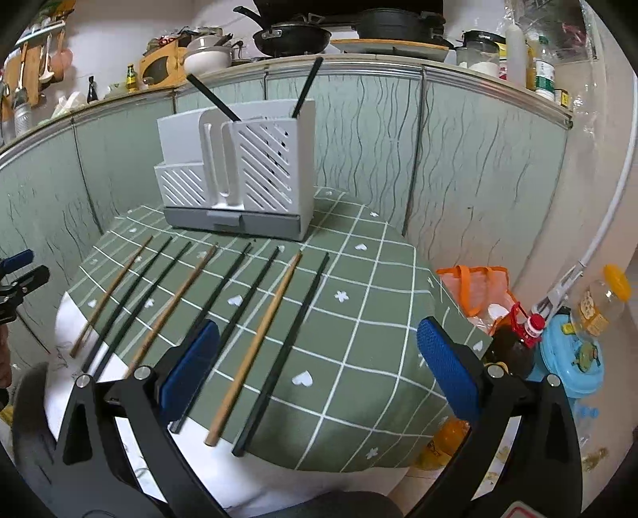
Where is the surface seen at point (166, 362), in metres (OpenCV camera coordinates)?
(-0.053, 0.038, 0.069)

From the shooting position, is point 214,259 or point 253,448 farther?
point 214,259

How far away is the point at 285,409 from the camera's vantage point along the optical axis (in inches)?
6.10

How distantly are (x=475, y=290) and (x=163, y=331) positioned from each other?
64.7 centimetres

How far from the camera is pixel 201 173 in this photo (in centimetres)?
29.7

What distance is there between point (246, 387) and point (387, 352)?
0.397ft

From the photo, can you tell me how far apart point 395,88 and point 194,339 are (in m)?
0.650

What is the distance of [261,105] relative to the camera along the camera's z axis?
0.984 feet

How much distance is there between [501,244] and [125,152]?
1.263m

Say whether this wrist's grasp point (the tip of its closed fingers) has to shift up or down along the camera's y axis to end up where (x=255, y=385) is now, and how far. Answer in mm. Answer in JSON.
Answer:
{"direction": "down", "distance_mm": 66}

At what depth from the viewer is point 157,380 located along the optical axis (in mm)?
60

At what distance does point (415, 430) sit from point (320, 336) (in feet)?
0.405

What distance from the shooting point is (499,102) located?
0.380 meters

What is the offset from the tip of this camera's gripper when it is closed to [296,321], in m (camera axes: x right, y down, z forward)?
(-0.019, 0.026, 0.095)

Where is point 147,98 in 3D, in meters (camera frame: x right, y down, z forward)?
(-0.626, -0.581, 0.606)

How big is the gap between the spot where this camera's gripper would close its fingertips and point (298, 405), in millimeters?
82

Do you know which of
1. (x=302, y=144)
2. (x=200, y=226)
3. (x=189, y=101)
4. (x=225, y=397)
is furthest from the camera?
(x=189, y=101)

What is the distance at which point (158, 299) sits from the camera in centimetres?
23.6

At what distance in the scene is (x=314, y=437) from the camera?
137 mm

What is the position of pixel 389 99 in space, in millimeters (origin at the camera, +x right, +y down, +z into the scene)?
(185, -391, 509)

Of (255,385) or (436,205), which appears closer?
(255,385)

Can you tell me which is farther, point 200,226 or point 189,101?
point 189,101

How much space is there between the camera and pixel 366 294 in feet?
0.830

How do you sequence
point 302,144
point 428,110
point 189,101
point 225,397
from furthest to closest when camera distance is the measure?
point 189,101
point 428,110
point 302,144
point 225,397

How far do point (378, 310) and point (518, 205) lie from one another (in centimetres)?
59.1

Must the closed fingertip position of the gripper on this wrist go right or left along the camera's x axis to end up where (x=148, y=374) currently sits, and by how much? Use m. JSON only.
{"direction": "left", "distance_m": 0.056}

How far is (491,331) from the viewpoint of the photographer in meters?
0.421
